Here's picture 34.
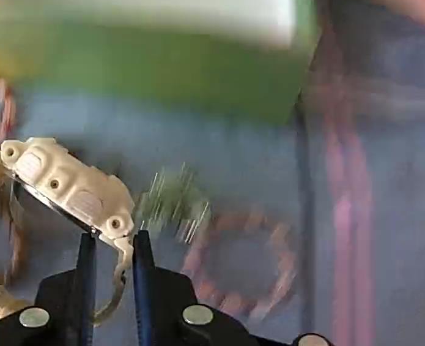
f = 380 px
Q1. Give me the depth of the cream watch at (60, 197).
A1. 11.3 centimeters.

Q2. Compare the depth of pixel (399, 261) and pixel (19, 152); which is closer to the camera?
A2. Pixel (19, 152).

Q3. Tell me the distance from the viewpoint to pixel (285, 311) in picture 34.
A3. 17.9 centimeters.

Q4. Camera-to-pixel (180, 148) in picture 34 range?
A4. 22.0 centimeters.

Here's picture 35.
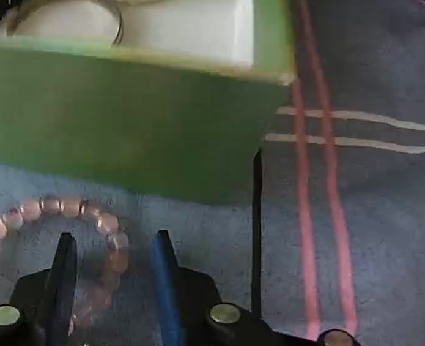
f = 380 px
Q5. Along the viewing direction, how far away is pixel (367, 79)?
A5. 18.5 centimeters.

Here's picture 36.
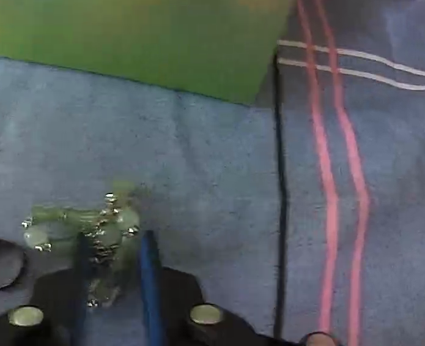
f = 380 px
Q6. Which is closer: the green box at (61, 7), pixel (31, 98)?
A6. The green box at (61, 7).

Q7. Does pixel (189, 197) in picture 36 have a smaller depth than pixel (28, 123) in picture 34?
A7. Yes.

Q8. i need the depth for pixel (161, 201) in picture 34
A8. 19.8 centimeters.

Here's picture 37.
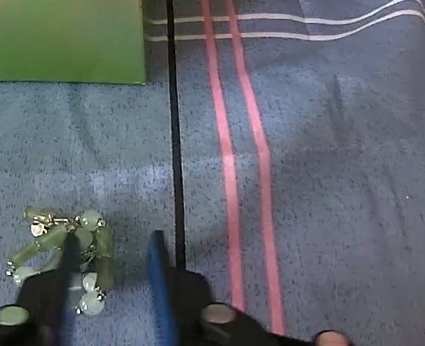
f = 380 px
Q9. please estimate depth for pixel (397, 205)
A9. 15.7 centimeters.

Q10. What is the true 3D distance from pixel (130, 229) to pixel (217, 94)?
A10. 7.5 centimeters.

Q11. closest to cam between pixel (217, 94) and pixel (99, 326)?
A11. Pixel (99, 326).

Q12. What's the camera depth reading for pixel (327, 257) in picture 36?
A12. 14.3 centimeters.

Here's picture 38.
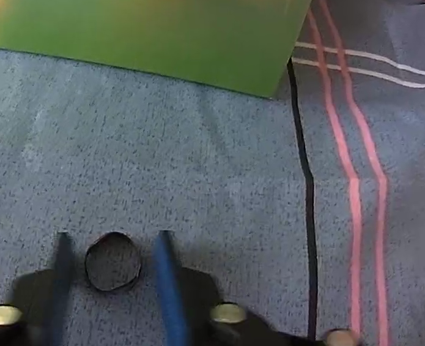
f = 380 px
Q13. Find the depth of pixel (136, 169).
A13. 14.6 centimeters.

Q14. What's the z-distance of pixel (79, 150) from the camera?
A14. 14.5 centimeters.

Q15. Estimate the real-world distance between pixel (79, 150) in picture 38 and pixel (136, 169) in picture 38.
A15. 2.5 centimeters.

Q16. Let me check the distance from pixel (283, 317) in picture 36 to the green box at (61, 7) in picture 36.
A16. 14.4 centimeters.

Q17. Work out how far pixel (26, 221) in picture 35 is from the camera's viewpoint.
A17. 12.6 centimeters.

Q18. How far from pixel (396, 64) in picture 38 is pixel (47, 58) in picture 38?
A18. 20.9 centimeters.

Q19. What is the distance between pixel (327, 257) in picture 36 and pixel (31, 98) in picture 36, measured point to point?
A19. 14.5 centimeters.

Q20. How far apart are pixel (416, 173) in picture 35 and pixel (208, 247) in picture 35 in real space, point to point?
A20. 10.8 centimeters.

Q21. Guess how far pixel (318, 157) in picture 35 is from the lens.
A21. 16.1 centimeters.

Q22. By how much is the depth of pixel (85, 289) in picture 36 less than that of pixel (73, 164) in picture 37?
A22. 6.1 centimeters.

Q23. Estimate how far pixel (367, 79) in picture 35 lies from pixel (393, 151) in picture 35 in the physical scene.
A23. 4.2 centimeters.

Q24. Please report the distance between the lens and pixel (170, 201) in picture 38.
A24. 14.2 centimeters.

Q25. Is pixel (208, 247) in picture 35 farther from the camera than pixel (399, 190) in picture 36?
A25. No.

